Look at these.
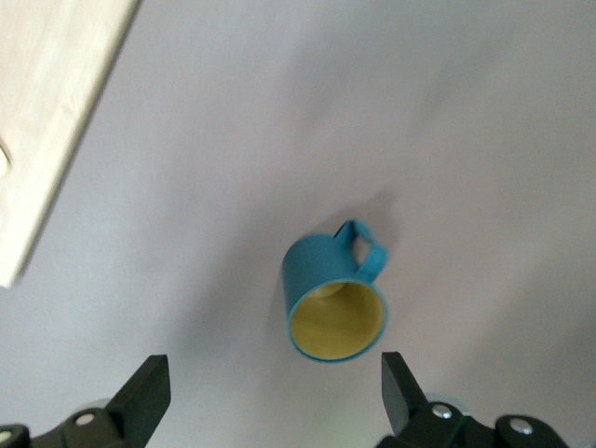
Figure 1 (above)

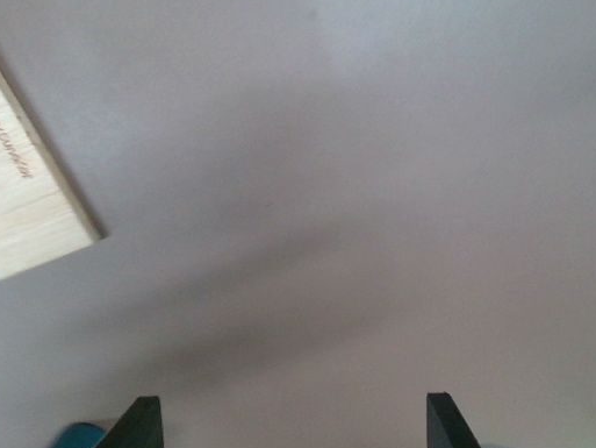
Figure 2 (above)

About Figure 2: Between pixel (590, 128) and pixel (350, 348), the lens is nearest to pixel (590, 128).
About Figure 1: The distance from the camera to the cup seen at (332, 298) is 35.0 centimetres.
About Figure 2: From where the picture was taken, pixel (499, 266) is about 47.3 centimetres away.
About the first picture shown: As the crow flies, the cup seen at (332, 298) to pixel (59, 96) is 28.8 centimetres.
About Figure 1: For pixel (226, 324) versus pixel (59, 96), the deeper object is pixel (226, 324).
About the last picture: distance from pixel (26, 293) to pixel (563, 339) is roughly 62.2 centimetres
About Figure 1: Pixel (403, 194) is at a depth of 35.6 centimetres.
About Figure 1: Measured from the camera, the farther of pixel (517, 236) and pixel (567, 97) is pixel (517, 236).
